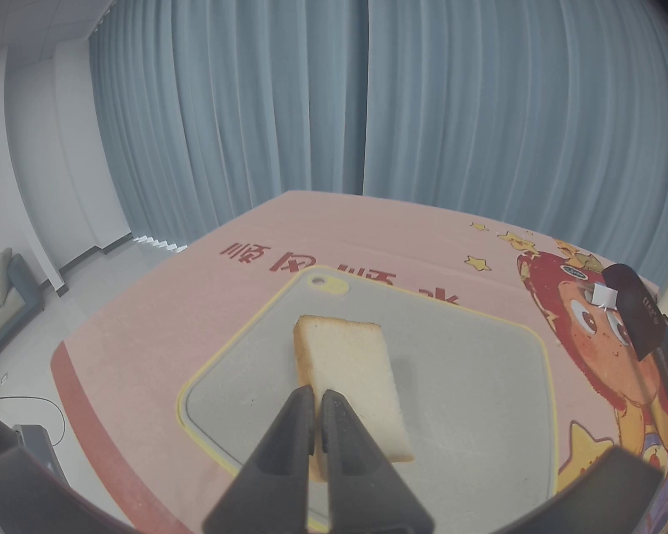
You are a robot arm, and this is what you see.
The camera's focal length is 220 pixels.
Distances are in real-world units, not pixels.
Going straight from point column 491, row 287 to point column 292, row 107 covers 109.6 centimetres.
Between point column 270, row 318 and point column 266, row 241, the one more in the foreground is point column 270, row 318.
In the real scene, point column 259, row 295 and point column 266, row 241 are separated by 12.1 centimetres, point to point.
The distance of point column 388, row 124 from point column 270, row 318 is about 91.6 centimetres.
